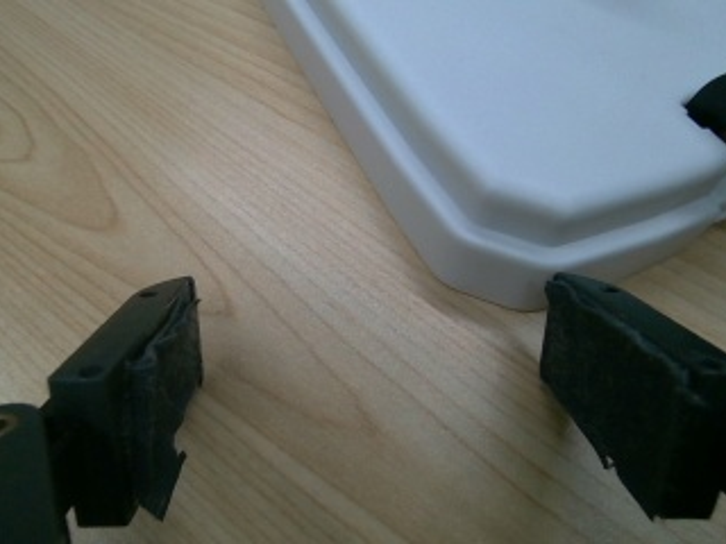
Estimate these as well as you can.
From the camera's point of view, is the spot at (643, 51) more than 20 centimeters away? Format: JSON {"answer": false}
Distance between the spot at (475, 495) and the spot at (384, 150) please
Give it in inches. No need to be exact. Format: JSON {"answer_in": 3}
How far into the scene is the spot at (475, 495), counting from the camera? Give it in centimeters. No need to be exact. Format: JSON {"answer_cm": 10}
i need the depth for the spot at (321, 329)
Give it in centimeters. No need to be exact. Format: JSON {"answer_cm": 11}
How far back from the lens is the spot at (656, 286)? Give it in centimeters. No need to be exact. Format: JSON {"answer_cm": 12}
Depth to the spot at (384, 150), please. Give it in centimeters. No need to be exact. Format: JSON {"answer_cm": 11}
